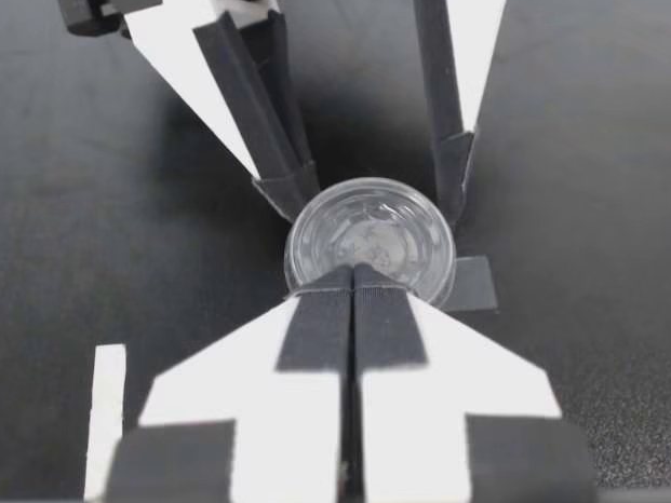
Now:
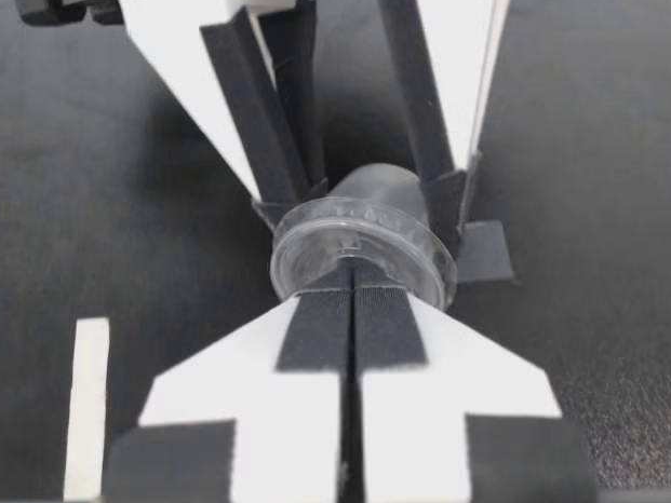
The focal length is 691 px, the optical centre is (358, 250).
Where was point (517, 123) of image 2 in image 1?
[502, 164]
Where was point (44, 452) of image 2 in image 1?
[66, 469]
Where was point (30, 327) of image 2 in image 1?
[53, 353]
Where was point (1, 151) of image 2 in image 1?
[26, 189]
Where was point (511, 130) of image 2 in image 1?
[497, 170]
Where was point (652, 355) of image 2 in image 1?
[625, 380]
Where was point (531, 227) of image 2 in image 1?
[514, 260]
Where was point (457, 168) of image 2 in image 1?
moved
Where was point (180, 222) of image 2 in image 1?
[191, 256]
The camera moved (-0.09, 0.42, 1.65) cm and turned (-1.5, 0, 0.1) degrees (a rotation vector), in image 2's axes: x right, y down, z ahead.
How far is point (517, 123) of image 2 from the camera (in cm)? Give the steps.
In image 1: (502, 164)
Lens distortion: small
Corrected for the turn = (502, 164) rotated by (1.5, 0, -0.1) degrees = (502, 145)
Disparity in y = 145 - 123 = 22 px
Pixels from centre = 145 - 250 = -105 px
Depth = (focal length * move down - pixels from centre * move ahead) / disparity = (691 * 0.42 - (-105) * 1.65) / 22 = (290.22 - (-173.25)) / 22 = 463.47 / 22 = 21.1 cm
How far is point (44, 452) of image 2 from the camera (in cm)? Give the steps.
In image 1: (66, 469)
Lens distortion: small
Corrected for the turn = (66, 469) rotated by (1.5, 0, -0.1) degrees = (69, 450)
Disparity in x = 69 - 44 = 25 px
Pixels from centre = 69 - 358 = -289 px
Depth = (focal length * move right - pixels from centre * move ahead) / disparity = (691 * (-0.09) - (-289) * 1.65) / 25 = (-62.19 - (-476.85)) / 25 = 414.66 / 25 = 16.6 cm
